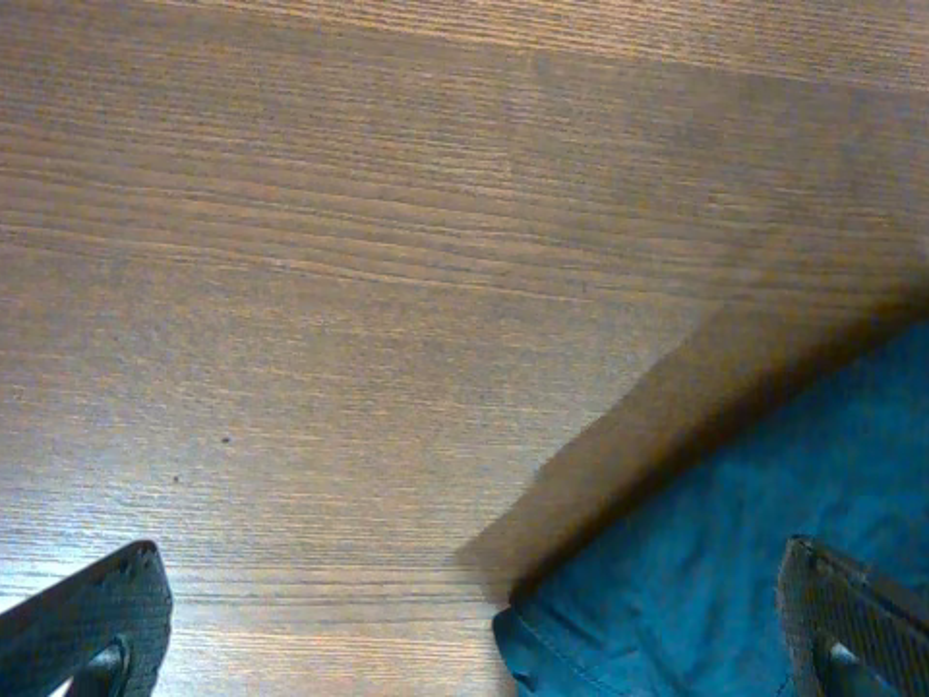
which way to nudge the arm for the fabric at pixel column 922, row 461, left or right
right
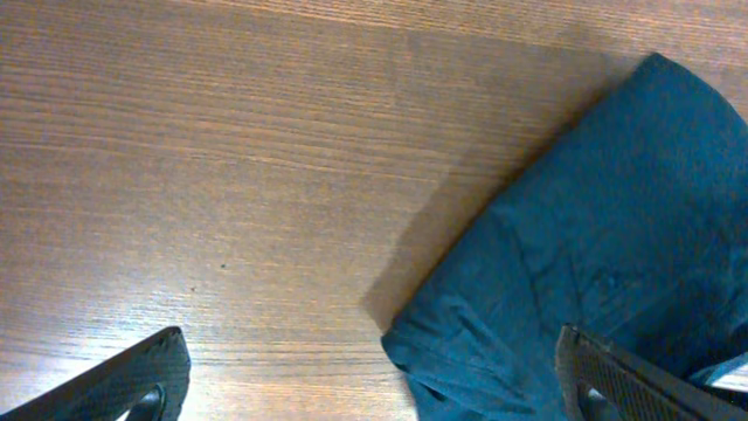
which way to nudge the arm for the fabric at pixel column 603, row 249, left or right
right
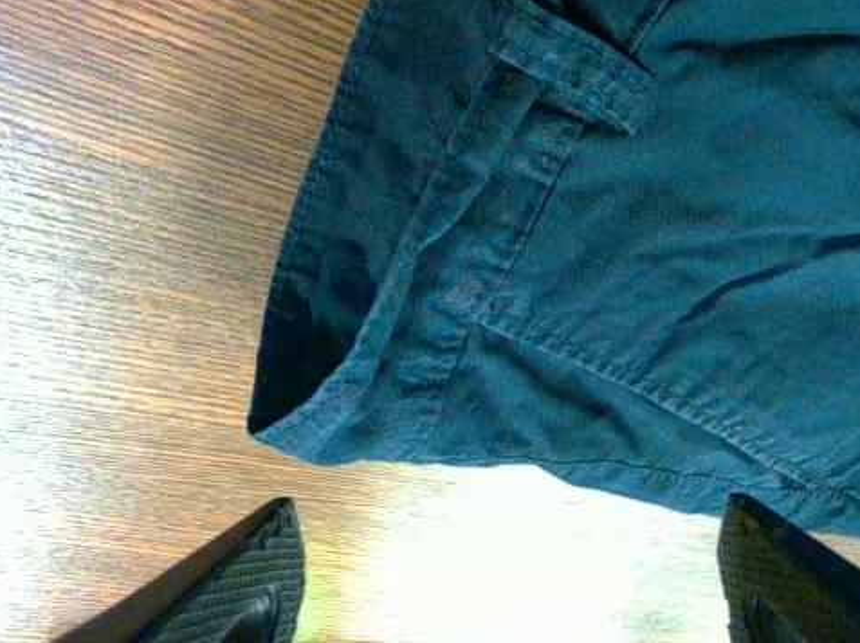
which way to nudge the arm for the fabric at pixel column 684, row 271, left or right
right
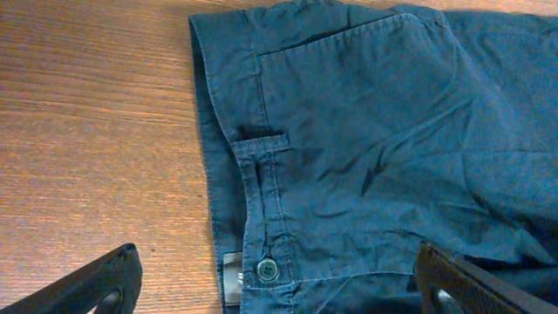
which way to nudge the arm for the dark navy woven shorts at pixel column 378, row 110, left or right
right
